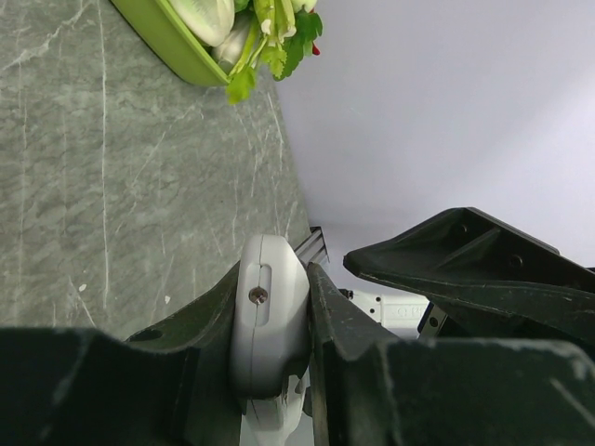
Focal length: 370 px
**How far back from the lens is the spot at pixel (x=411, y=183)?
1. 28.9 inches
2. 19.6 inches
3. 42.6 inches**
1

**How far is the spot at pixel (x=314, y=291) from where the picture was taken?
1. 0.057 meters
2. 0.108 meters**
2

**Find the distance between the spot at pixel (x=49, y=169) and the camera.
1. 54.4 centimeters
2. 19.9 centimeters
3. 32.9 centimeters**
3

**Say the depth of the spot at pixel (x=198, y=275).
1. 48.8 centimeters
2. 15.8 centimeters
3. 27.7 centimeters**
1

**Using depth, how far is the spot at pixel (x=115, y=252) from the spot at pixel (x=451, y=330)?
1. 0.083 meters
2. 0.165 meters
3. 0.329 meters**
3

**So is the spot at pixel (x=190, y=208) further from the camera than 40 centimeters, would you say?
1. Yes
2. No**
1

